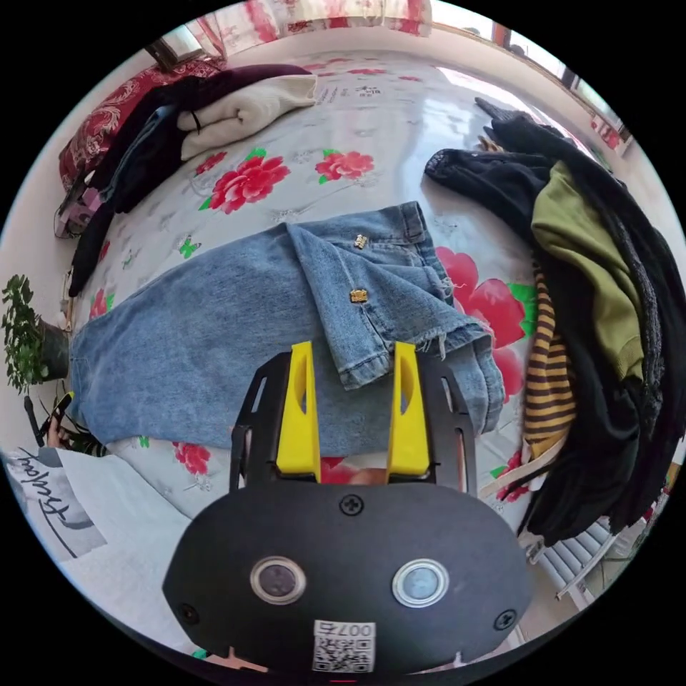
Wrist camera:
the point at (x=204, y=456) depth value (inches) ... 8.5
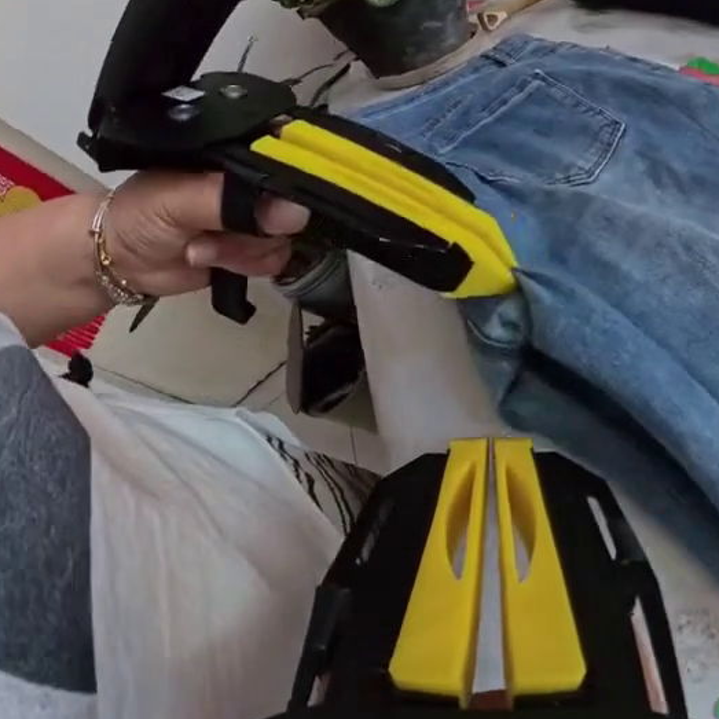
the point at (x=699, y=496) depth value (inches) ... 4.0
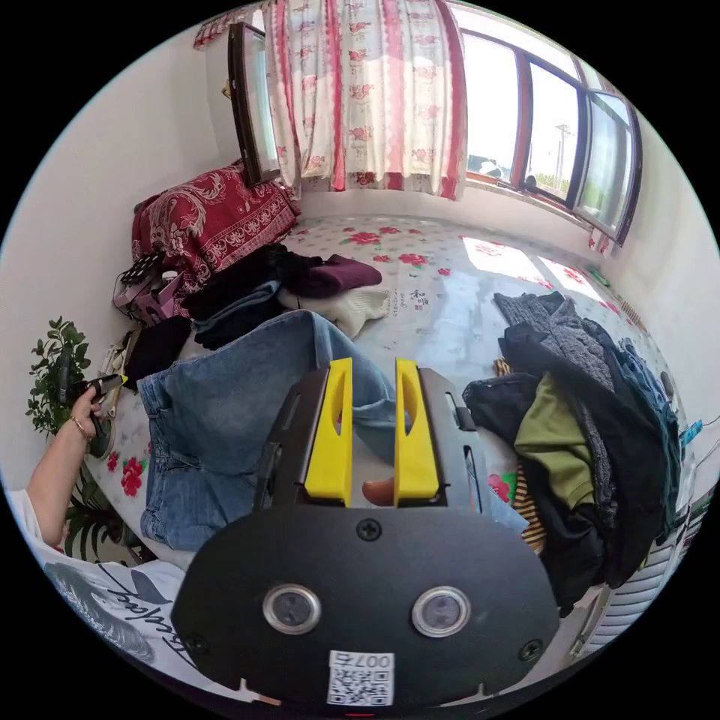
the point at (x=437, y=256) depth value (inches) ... 39.5
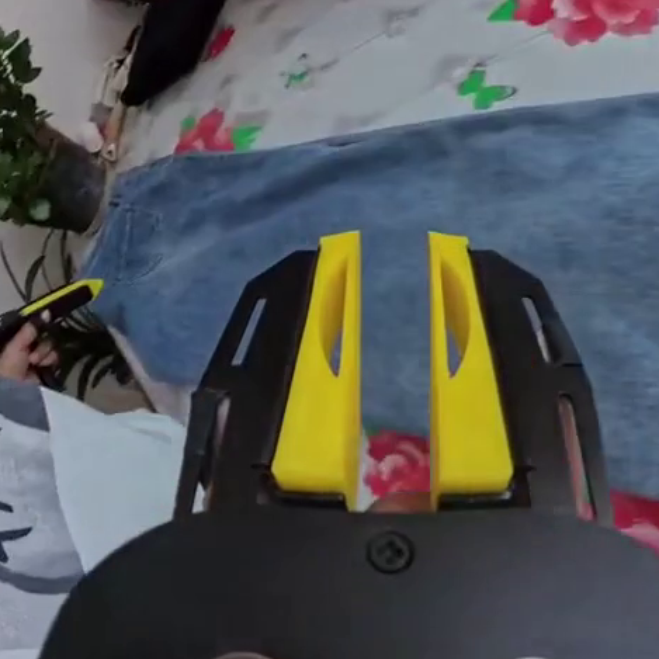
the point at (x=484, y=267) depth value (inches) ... 3.8
